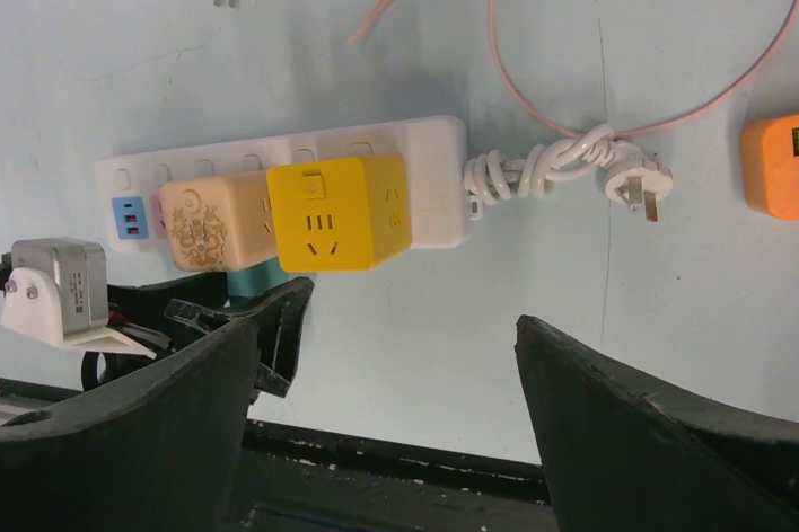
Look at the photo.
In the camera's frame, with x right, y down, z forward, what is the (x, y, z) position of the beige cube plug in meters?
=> (-0.099, -0.037, 0.281)
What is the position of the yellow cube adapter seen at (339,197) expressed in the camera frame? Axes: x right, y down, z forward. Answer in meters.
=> (-0.025, -0.039, 0.251)
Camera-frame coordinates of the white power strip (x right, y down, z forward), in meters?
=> (0.024, -0.078, 0.286)
